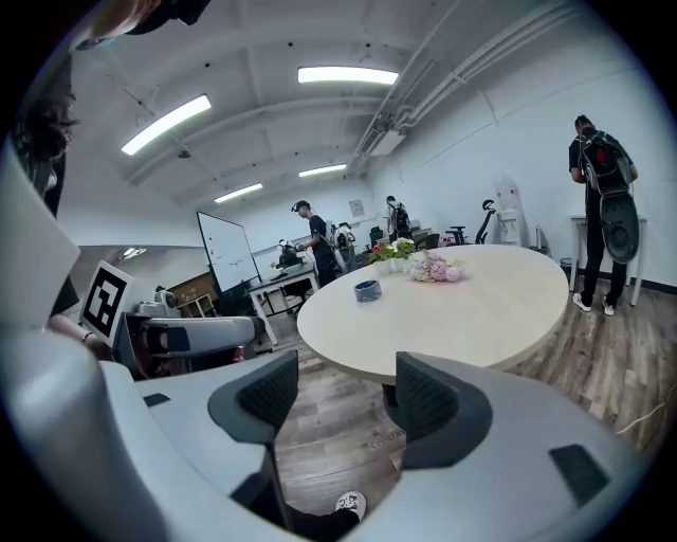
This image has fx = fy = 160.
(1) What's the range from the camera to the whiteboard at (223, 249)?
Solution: The whiteboard at (223, 249) sits about 1.75 m away.
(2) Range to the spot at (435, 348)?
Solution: The spot at (435, 348) sits about 0.24 m away.
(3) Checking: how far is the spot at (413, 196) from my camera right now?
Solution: Roughly 3.74 m.
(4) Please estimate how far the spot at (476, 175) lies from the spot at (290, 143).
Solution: Somewhere around 3.97 m.
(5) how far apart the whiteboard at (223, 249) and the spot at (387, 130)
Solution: Somewhere around 3.87 m.
